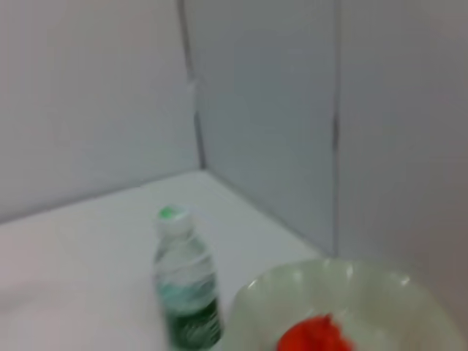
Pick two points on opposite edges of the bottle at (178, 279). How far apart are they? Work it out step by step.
Actual span: about 5.8 cm
Edge pixels: (154, 282), (215, 275)
Span in pixels = sqrt((215 - 154)^2 + (282 - 275)^2) = 61 px
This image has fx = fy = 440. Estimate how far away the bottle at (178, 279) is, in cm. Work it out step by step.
Depth = focal length * actual span / span in pixels = 440 * 5.8 / 61 = 41.8 cm
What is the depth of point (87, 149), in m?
0.791
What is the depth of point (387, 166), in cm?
46.8
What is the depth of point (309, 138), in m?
0.569
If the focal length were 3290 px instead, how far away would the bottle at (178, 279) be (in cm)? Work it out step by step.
Depth = focal length * actual span / span in pixels = 3290 * 5.8 / 61 = 312.8 cm
